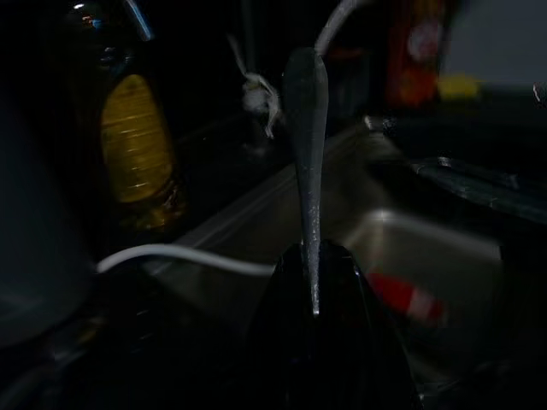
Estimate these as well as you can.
1. Where along the depth axis is the spot at pixel (105,106), counting from the camera?
0.317 metres or so.
2. Where along the depth axis is the metal spoon located at (306,129), counting from the camera?
0.097 metres or so.
3. Where along the depth axis is the spot at pixel (308,61), counting from the camera?
0.108 metres or so.
4. Where along the depth axis is the spot at pixel (307,174), counting from the camera?
0.091 metres or so.
5. Where along the depth axis is the spot at pixel (338,138), counting from the camera?
0.609 metres or so.
